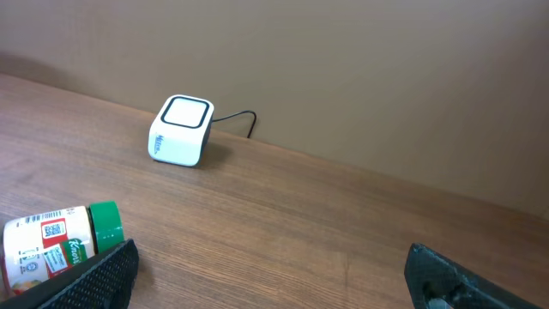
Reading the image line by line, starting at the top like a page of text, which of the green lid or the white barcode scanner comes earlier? the white barcode scanner
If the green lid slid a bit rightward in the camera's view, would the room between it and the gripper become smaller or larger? smaller
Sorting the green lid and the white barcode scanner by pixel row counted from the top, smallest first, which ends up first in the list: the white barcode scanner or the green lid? the white barcode scanner
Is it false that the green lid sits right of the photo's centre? yes
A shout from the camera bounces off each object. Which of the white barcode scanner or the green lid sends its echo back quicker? the green lid
